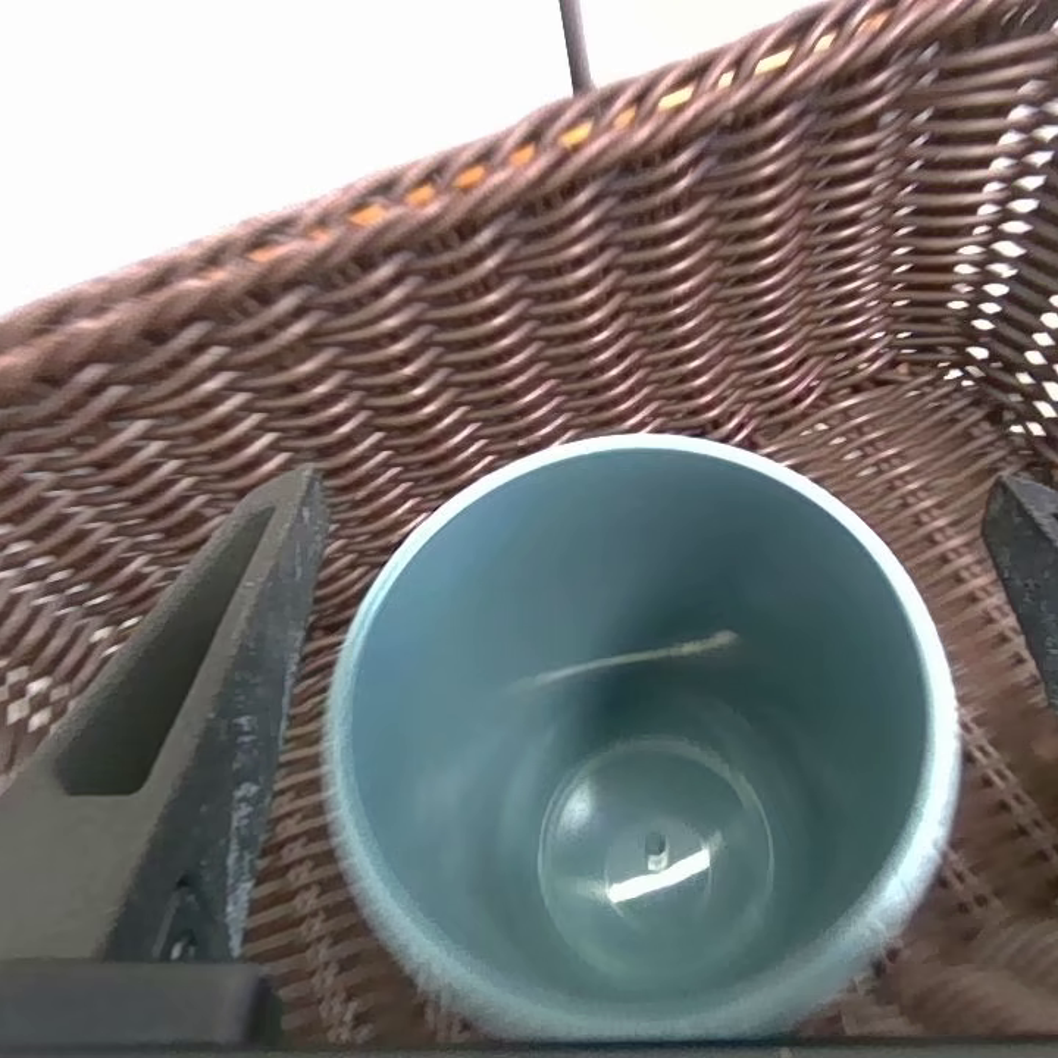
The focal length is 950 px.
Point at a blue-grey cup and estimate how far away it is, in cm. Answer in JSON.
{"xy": [645, 735], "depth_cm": 19.5}
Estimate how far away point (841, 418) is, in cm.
25.2
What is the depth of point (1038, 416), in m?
0.233
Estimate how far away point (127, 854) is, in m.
0.071
